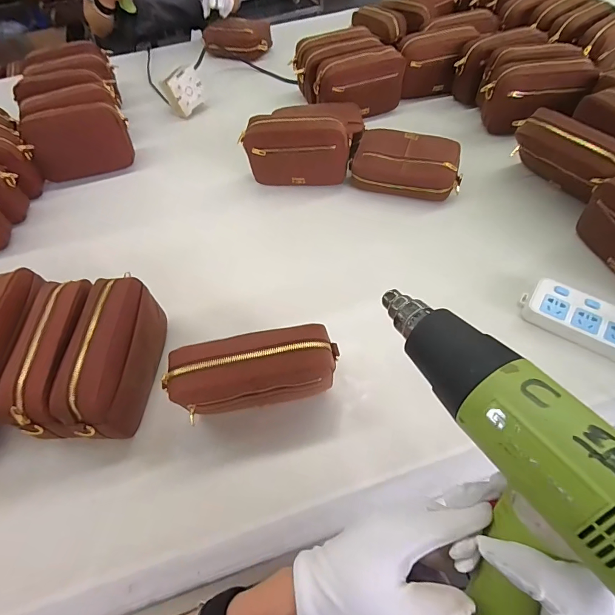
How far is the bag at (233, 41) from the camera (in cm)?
107.9
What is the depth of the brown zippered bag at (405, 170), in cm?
71.2
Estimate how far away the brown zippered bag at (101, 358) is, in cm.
47.9
